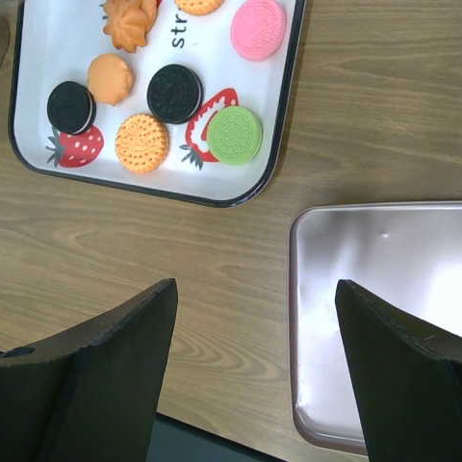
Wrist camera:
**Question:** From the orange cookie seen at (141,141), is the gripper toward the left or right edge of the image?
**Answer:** right

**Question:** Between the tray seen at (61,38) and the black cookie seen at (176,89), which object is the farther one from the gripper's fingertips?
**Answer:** the tray

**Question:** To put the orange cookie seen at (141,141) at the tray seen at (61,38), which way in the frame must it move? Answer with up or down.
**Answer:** up

